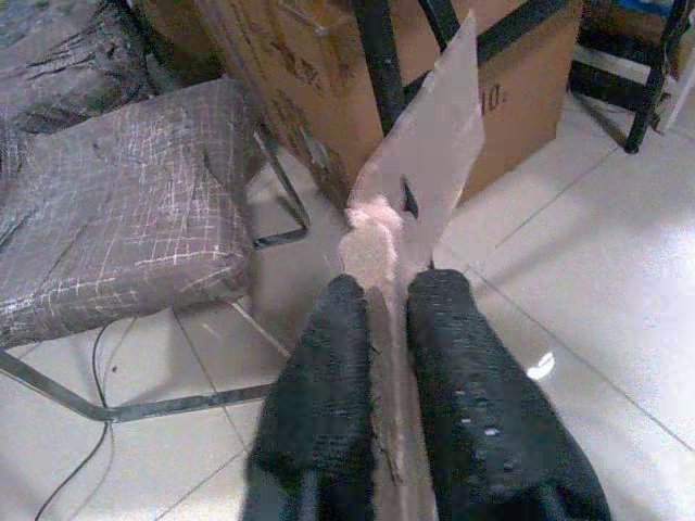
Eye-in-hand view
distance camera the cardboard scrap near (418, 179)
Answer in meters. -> Somewhere near 0.130 m.
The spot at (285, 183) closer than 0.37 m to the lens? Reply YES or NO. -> NO
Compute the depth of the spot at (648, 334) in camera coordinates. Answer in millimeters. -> It's 710 mm away.
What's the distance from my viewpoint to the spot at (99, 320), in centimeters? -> Somewhere near 51.1 cm.
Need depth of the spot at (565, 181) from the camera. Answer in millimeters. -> About 893 mm from the camera.
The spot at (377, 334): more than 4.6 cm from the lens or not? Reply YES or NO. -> YES
